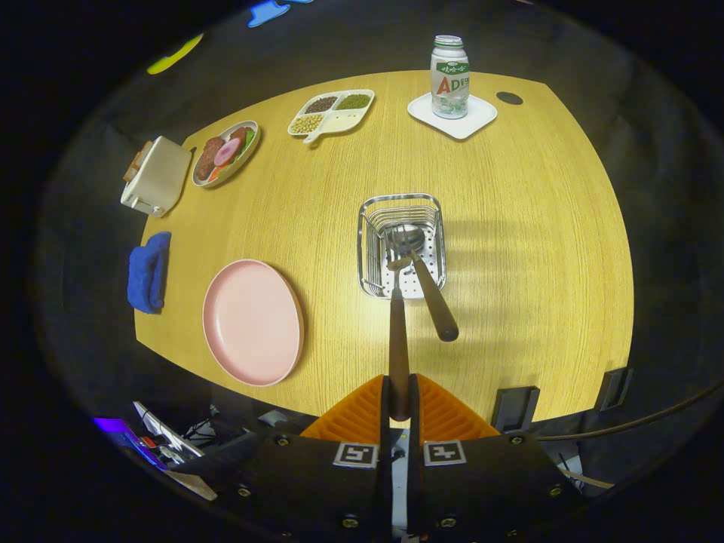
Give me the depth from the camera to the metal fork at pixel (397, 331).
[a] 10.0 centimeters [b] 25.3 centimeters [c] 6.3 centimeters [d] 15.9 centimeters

d

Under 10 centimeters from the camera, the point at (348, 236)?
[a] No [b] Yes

a

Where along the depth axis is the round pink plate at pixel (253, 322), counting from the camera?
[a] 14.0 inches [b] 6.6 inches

a

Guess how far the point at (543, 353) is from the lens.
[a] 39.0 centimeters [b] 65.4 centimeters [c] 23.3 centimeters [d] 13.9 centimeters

c

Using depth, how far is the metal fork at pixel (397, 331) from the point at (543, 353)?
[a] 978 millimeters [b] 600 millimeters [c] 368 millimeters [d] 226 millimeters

d

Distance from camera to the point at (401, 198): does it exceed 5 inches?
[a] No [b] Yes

b

